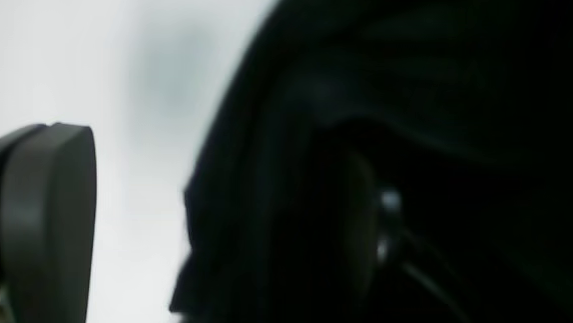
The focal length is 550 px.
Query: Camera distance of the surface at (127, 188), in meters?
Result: 0.23 meters.
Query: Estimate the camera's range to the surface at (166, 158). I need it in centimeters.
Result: 22 centimeters.
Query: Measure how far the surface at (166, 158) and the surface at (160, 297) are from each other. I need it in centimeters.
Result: 6 centimeters.
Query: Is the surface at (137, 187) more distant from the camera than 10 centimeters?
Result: Yep.
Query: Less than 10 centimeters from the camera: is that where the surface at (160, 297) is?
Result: Nope.
